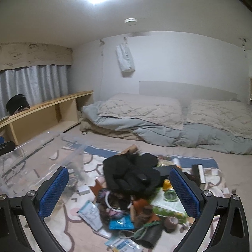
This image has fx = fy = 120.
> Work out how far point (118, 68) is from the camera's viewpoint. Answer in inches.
47.7 inches.
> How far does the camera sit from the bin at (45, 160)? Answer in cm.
The camera is 57.6 centimeters from the bin at (45, 160).
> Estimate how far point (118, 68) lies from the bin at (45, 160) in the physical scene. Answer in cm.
Best guess: 112.2 centimeters.
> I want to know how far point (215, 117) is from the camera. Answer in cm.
72.1 centimeters.
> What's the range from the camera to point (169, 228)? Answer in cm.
24.0 centimeters from the camera.
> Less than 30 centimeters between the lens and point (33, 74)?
No.
